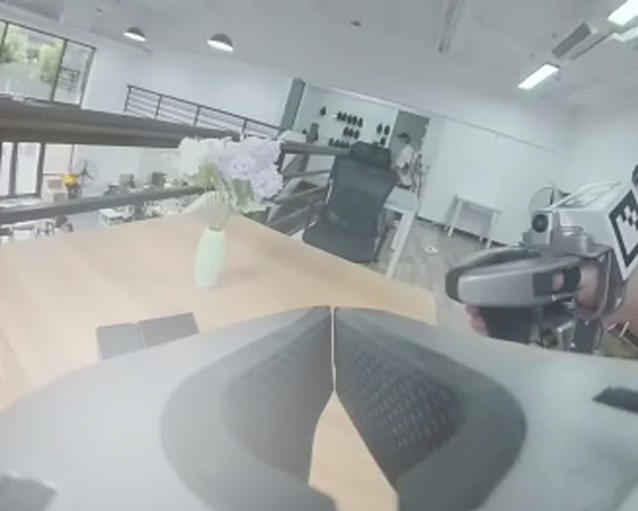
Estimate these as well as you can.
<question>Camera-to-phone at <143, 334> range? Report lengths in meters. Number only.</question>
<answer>0.32</answer>
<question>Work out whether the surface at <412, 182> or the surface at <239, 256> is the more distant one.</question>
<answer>surface at <412, 182></answer>
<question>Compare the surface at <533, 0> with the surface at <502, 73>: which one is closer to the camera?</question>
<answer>surface at <533, 0></answer>
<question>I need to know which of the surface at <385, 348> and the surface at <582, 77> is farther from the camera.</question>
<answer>surface at <582, 77></answer>
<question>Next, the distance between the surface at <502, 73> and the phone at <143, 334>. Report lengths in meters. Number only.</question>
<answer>6.25</answer>
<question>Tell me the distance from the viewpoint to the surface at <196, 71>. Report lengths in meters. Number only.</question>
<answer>5.57</answer>
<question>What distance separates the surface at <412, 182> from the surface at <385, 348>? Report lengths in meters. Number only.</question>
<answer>5.61</answer>
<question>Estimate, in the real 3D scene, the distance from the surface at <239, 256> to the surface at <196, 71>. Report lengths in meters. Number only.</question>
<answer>6.84</answer>
